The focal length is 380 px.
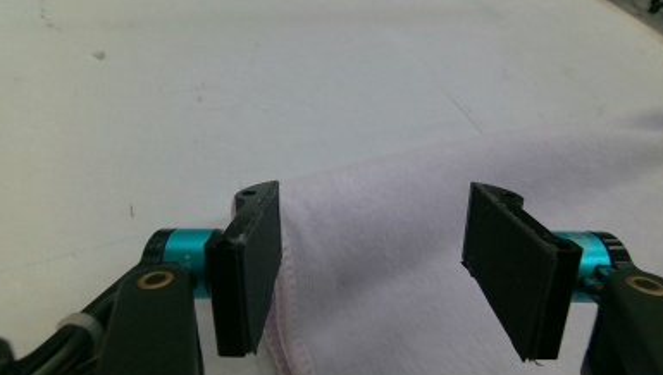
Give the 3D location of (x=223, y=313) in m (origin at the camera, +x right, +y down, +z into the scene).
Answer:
(-0.021, 0.024, 0.072)

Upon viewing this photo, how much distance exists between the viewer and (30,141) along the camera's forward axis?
0.154 m

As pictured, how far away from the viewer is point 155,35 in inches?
8.50

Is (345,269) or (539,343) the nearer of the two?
(539,343)

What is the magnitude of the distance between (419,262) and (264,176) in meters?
0.077

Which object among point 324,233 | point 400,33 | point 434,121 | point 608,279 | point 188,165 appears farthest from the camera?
point 400,33

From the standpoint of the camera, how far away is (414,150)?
0.638ft

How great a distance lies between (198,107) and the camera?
18.6 cm

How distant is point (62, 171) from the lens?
5.84 inches

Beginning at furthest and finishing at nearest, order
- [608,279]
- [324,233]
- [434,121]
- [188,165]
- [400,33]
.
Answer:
[400,33], [434,121], [188,165], [324,233], [608,279]

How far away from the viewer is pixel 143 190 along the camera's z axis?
15.1cm

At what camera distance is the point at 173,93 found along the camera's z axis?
18.8cm

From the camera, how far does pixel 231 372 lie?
11.6 centimetres

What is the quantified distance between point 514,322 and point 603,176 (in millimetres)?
189

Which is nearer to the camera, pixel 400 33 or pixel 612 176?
pixel 612 176

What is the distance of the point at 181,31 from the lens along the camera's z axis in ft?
0.731

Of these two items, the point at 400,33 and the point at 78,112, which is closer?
the point at 78,112

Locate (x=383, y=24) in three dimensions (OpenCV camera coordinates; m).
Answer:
(0.039, -0.122, 0.281)

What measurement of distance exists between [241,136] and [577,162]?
0.627ft

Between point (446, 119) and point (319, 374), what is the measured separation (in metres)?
0.162

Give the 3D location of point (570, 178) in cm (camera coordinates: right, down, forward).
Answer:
(13.6, -0.5, 20.9)

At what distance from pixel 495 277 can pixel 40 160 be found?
0.555ft

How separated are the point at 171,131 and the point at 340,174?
80 mm
